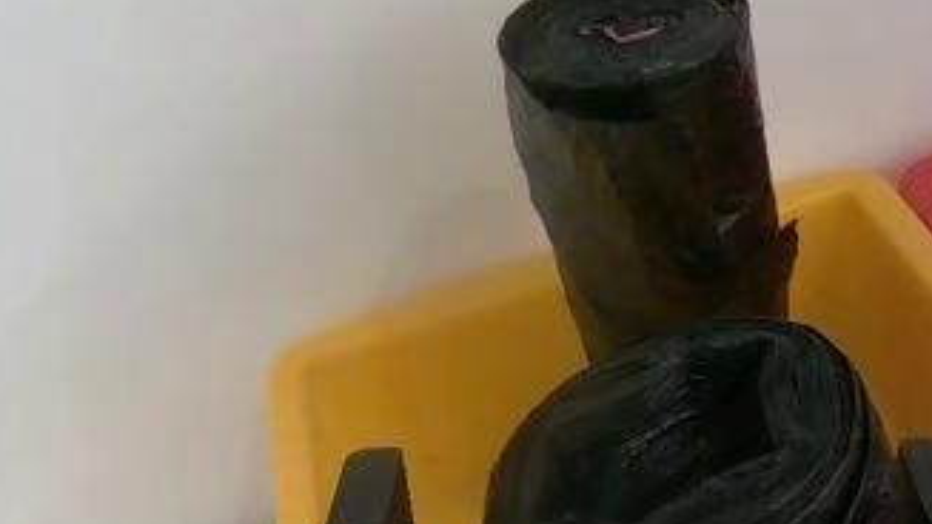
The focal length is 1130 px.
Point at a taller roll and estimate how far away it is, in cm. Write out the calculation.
Location: (631, 61)
Endpoints: (528, 180), (762, 131)
Size in the image = √((762 − 528)² + (180 − 131)²) = 239 px
Actual size ≈ 4.5 cm
Depth = focal length × actual size / size in the image = 1130 × 4.5 / 239 = 21.3 cm
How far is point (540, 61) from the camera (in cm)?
20.1
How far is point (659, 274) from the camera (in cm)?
21.2
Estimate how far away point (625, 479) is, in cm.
13.7
